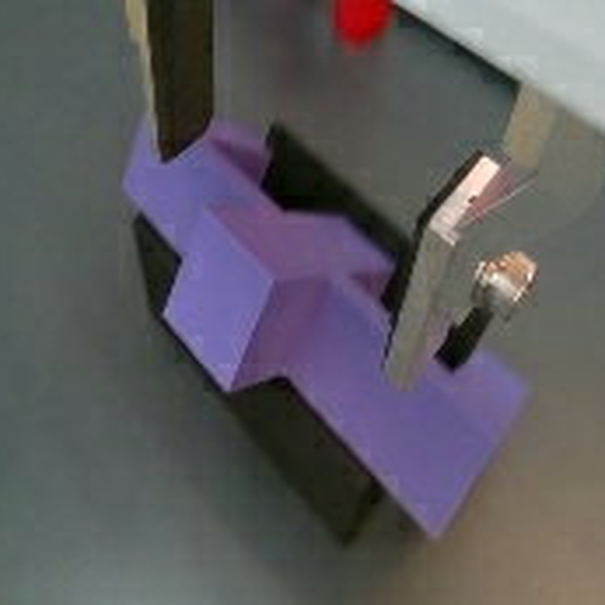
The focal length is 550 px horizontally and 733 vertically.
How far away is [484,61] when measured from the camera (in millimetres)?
359

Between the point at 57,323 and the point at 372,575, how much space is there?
165 mm

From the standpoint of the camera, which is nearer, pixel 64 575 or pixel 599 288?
pixel 64 575

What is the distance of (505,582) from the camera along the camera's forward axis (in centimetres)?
21.4

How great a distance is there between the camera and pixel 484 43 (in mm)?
73

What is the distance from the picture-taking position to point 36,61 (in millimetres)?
334

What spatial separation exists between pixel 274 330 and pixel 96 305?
0.419ft

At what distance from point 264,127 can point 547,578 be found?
0.220 m

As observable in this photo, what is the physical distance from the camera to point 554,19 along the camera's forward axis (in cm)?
6.7

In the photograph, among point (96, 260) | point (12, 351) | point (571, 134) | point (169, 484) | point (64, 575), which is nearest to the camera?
point (571, 134)

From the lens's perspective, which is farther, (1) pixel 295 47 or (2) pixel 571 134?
(1) pixel 295 47

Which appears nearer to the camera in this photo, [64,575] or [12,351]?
[64,575]

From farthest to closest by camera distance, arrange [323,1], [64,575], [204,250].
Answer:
1. [323,1]
2. [64,575]
3. [204,250]

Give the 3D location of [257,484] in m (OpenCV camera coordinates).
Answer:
(-0.019, 0.056, 0.223)

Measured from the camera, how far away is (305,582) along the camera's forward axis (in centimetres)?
20.7

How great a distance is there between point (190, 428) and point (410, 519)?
9.5 centimetres

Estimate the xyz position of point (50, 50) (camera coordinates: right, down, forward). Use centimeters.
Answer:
(-16.1, -12.1, 34.0)

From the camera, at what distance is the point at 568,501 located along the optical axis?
9.10 inches

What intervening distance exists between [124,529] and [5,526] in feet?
0.158

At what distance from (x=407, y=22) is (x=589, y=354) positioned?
200 millimetres

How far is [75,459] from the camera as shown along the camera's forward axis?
8.69 inches

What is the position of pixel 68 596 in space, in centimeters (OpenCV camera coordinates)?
(-8.9, 8.4, 19.6)

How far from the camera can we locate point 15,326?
0.247 m
